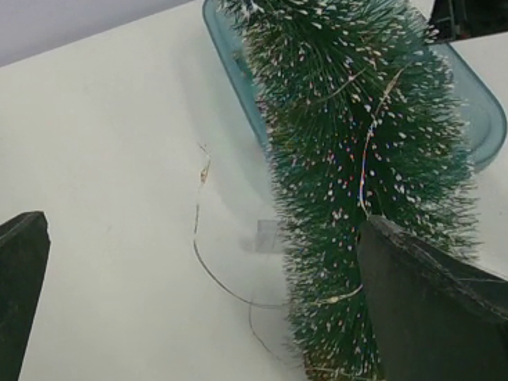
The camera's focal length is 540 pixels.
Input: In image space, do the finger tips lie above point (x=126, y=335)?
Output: Yes.
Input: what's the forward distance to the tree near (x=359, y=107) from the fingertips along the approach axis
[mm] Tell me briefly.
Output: 80 millimetres in the pointing direction.
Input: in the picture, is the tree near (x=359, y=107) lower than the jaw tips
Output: No.
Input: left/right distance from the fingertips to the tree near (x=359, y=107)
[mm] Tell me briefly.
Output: 66 millimetres right or so.
